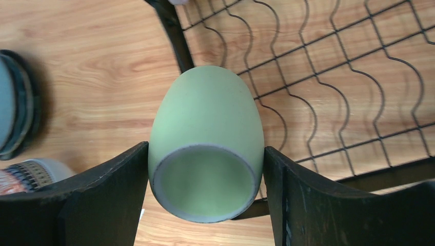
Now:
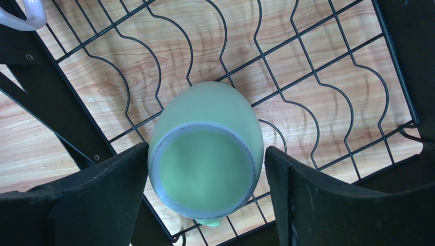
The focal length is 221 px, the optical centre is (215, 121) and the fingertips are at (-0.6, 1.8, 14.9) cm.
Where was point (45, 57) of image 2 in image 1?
[179, 24]
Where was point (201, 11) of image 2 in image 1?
[290, 3]
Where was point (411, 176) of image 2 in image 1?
out of view
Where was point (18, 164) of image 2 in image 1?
[135, 105]
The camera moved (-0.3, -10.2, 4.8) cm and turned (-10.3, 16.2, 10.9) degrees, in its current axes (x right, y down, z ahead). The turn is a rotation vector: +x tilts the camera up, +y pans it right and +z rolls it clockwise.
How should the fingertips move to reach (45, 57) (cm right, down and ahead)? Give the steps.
In image 1: (179, 24)
Lens distortion: small
With the camera's turn undone = (179, 24) rotated by (10.3, -16.2, -10.9) degrees = (75, -25)
Parallax in y = -25 - 57 = -82 px
Pixels from centre = -25 - 121 = -146 px
Depth = (focal length · move down - pixels from centre · move ahead) / parallax = (221 · (-10.2) - (-146) · 4.8) / (-82) = (-2254.2 - (-700.8)) / (-82) = -1553.4 / (-82) = 18.9 cm
Right of the camera ≈ -14.7 cm
Down from the camera ≈ -5.6 cm
Offset = (right, down, depth) - fingertips = (-14.7, -5.6, 18.9) - (-0.6, 1.8, 14.9) = (-14.1, -7.4, 4.0) cm
Would the fingertips close on that exact spot? no
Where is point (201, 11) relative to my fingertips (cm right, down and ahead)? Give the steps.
In image 1: (290, 3)
Lens distortion: small
With the camera's turn undone = (290, 3) rotated by (10.3, -16.2, -10.9) degrees = (201, -55)
Parallax in y = -55 - 11 = -66 px
Pixels from centre = -55 - 121 = -176 px
Depth = (focal length · move down - pixels from centre · move ahead) / parallax = (221 · (-10.2) - (-176) · 4.8) / (-66) = (-2254.2 - (-844.8)) / (-66) = -1409.4 / (-66) = 21.4 cm
Right of the camera ≈ -1.3 cm
Down from the camera ≈ -10.8 cm
Offset = (right, down, depth) - fingertips = (-1.3, -10.8, 21.4) - (-0.6, 1.8, 14.9) = (-0.7, -12.6, 6.5) cm
Would the fingertips close on that exact spot? no
